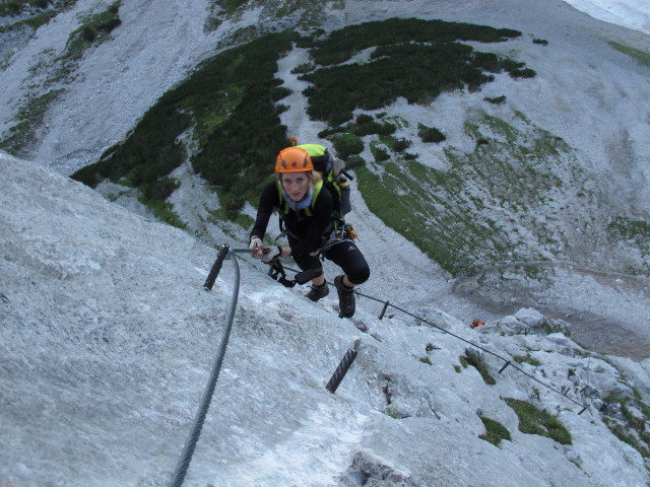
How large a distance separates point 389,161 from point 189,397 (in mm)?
23501

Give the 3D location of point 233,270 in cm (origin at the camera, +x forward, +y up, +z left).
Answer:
(899, -54, 186)

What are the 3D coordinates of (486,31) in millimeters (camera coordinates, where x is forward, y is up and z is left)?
(41594, 19820, -15162)

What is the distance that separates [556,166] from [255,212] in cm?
1762

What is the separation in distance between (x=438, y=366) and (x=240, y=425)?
6.81 m

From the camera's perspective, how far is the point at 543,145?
27.3 m

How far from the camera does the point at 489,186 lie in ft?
82.2

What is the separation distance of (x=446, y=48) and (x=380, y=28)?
378 inches

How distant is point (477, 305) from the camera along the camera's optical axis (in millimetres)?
20125

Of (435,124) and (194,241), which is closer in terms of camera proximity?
(194,241)

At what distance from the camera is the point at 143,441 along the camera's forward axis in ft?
13.4

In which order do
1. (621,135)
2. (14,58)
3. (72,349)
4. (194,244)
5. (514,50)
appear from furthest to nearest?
1. (14,58)
2. (514,50)
3. (621,135)
4. (194,244)
5. (72,349)

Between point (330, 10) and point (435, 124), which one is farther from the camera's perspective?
point (330, 10)

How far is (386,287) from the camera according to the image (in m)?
20.8

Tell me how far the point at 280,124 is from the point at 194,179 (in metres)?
7.39

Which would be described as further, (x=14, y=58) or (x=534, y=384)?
(x=14, y=58)

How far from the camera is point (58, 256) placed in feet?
21.3

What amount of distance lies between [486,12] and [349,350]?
53121 mm

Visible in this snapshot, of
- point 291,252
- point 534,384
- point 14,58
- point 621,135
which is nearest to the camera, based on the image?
point 291,252

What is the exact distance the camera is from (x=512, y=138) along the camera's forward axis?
27.9 meters

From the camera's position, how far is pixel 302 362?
22.5ft

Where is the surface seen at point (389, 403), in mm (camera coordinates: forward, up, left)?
(7598, -2735, -1103)

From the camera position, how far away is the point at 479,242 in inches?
875
